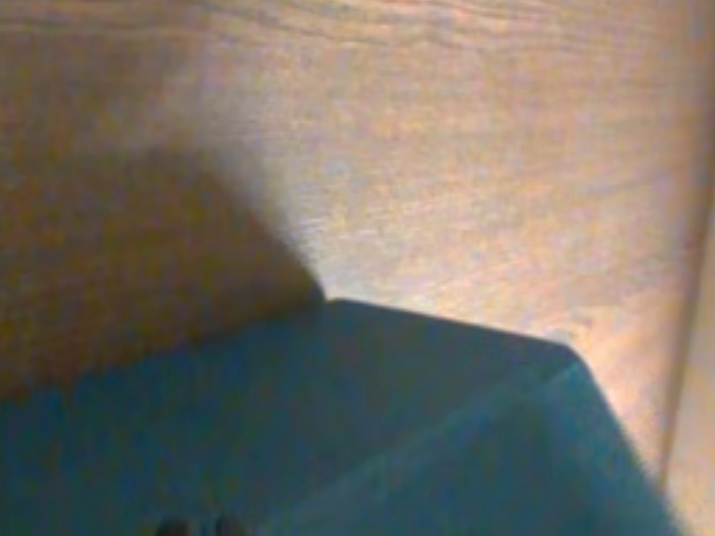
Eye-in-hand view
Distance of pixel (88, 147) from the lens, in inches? About 8.1in
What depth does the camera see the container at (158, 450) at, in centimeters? About 18.2cm
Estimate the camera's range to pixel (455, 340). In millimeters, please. About 274mm
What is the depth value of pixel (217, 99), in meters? About 0.243m
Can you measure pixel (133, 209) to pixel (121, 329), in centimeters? About 3.1cm
